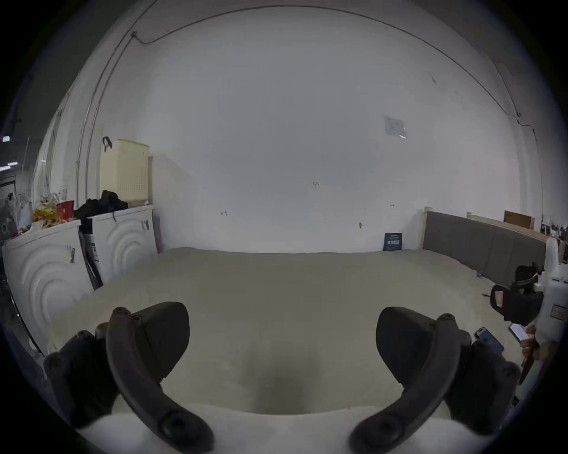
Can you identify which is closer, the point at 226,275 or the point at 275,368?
the point at 275,368

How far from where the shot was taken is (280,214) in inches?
44.41

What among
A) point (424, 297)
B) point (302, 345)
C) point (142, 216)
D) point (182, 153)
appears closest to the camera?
point (302, 345)

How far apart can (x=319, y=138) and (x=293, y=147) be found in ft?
0.63

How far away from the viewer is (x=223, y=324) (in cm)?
43.5

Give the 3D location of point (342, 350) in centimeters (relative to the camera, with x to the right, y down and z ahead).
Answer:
(14.9, 31.5, 34.0)

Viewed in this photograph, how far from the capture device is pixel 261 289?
65.0 cm

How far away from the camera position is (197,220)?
3.799 ft

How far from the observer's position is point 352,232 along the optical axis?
113.6cm

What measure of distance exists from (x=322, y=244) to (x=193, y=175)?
1.08 meters

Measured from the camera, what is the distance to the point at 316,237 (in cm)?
114.8

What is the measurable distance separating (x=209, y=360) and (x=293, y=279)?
0.50 metres

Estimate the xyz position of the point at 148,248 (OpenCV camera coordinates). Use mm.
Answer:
(-1007, 154, 982)

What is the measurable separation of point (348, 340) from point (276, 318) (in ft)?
0.74

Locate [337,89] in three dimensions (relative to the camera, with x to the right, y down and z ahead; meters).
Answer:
(0.394, -1.034, 0.930)

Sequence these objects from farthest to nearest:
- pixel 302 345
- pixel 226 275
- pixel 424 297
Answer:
pixel 226 275, pixel 424 297, pixel 302 345

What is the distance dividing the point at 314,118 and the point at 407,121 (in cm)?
81.3

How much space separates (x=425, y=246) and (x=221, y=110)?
6.153 feet

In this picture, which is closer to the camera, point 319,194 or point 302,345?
point 302,345

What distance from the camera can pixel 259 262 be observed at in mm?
934

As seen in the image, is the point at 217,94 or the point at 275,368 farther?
the point at 217,94

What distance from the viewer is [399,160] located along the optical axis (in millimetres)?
1022

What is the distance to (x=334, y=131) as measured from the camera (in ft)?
3.31
